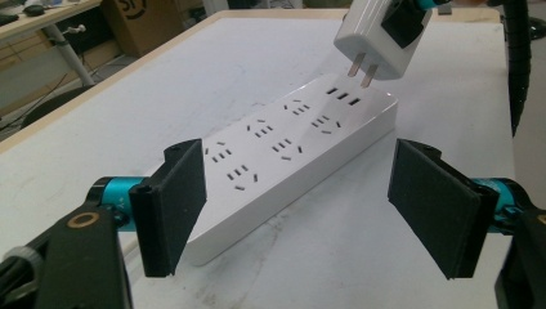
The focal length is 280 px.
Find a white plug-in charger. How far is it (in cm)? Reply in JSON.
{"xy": [365, 41], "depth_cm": 15.9}
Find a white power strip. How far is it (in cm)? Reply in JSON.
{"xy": [280, 151], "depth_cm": 22.0}
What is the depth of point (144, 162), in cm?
28.2
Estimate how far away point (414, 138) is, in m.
0.250
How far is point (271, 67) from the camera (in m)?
0.393
